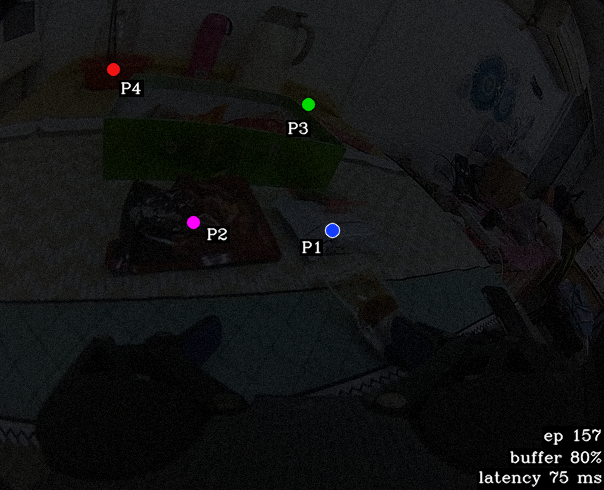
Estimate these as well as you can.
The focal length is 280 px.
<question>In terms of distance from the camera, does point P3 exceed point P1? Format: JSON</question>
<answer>{"estimate": true}</answer>
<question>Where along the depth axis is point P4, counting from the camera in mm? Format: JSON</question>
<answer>{"estimate_mm": 363}</answer>
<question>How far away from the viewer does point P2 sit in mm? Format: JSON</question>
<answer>{"estimate_mm": 212}</answer>
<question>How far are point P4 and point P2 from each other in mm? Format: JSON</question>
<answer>{"estimate_mm": 472}</answer>
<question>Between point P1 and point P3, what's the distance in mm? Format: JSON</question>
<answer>{"estimate_mm": 650}</answer>
